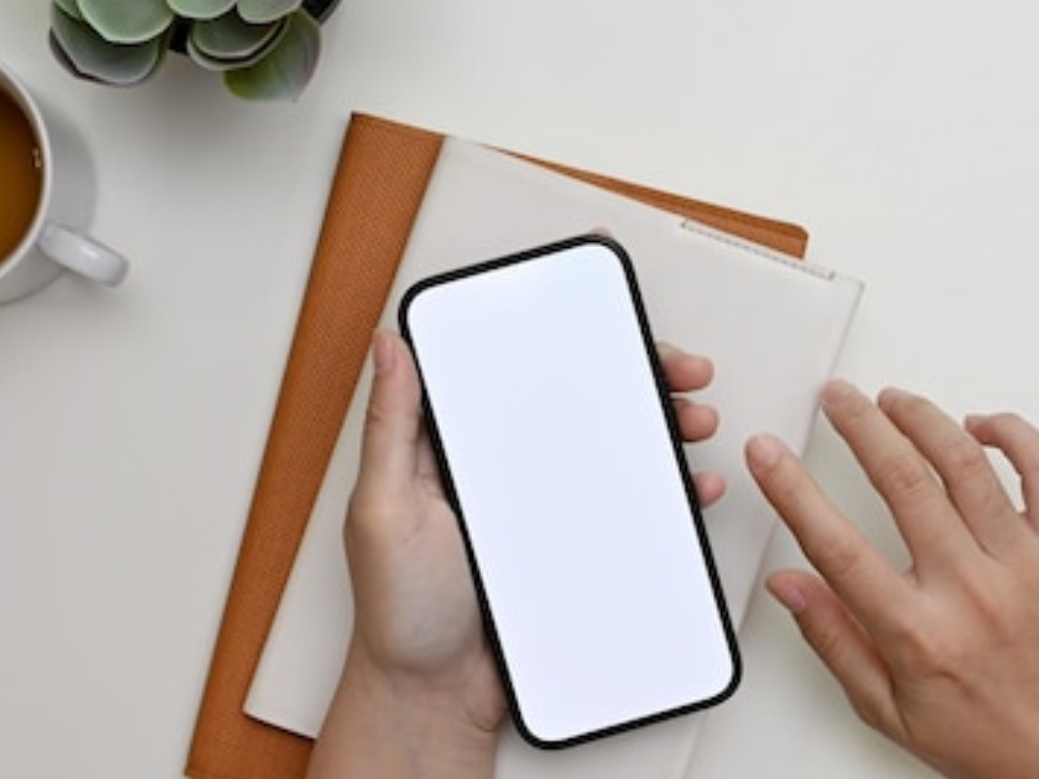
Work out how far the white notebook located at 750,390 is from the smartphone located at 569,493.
roughly 64 mm
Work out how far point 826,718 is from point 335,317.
roughly 196 mm
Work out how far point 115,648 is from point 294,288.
roughly 123 mm
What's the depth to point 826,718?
590 mm or so.
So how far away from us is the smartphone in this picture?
Roughly 559 mm.
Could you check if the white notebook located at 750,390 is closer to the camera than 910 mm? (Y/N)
Y
